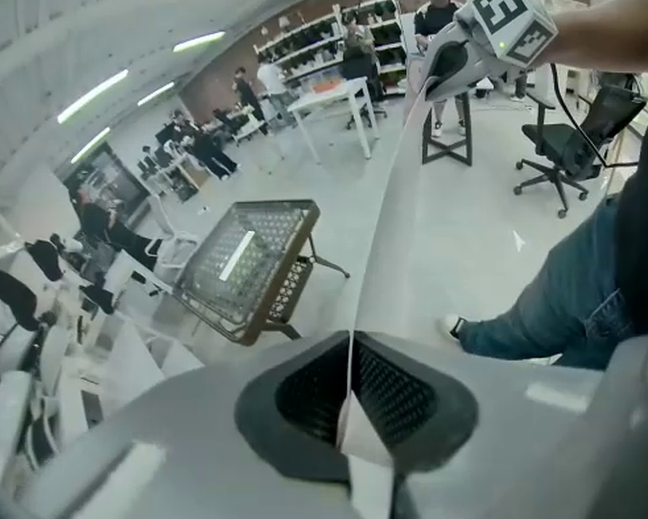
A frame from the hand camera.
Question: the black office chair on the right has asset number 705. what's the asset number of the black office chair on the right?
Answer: its asset number is 705.

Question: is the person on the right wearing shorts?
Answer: no, they're wearing long blue jeans.

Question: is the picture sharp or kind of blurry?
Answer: it's kind of soft and blurry, especially for the stuff farther away.

Question: If I'm looking through this camera, how far away is the table at pixel (244, 263) in feet?
Answer: 2.8 ft

Question: How far would I have to move to get from the table at pixel (244, 263) to the surface at (192, 346) in a straight line in feet?
Answer: 4.3 ft

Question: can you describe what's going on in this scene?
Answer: it's a tilted wide-angle view of a busy indoor workspace with a pale floor, desks, chairs and several people in the background. a dark patterned folding table stands near the middle, and someone in jeans is close by on the right. gripper parts with dark textured pads fill the bottom of the view.

